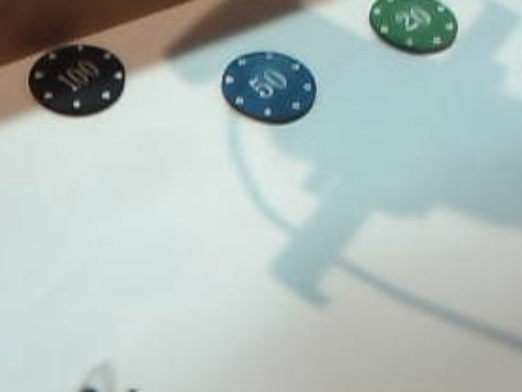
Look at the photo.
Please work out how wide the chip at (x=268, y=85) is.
1.4 in.
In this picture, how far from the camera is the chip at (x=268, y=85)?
13.6 in.
